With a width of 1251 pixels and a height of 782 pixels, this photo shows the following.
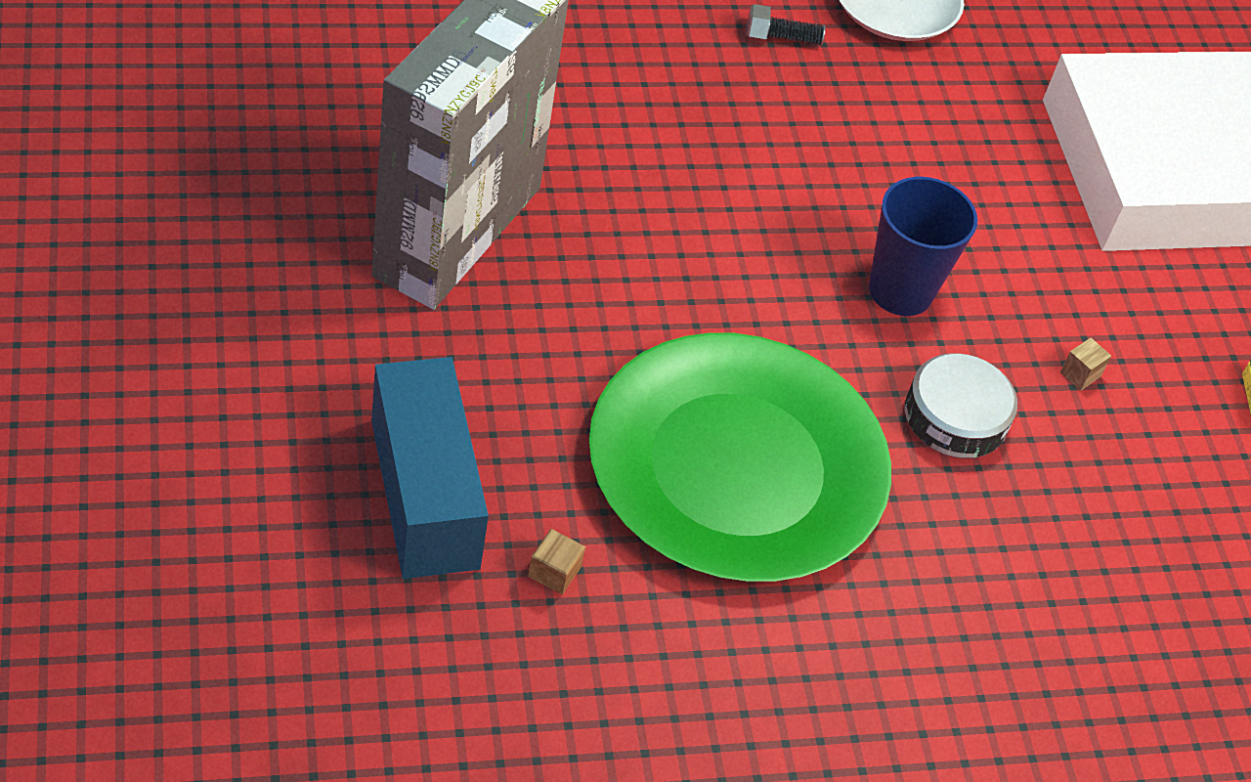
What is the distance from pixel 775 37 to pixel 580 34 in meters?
0.183

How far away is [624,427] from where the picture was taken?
159.7cm

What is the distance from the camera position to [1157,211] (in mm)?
1769

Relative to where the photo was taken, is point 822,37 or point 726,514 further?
point 822,37

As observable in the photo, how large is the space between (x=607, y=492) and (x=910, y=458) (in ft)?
0.831

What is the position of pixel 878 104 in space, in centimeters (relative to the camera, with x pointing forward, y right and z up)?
(187.8, 22.9, 26.0)

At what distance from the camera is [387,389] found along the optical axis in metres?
1.516

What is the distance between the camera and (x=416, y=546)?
1471mm

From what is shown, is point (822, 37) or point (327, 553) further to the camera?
point (822, 37)

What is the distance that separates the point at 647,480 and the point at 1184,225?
1.823 ft

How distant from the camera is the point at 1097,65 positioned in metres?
1.861

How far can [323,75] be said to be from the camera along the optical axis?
180.4cm

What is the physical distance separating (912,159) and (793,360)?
0.285m

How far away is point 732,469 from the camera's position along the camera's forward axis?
1.597m

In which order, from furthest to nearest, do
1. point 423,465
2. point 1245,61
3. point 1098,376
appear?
point 1245,61 → point 1098,376 → point 423,465

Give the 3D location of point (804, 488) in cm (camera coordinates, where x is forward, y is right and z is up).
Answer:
(159.5, 13.8, -7.5)

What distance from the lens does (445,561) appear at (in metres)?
1.495
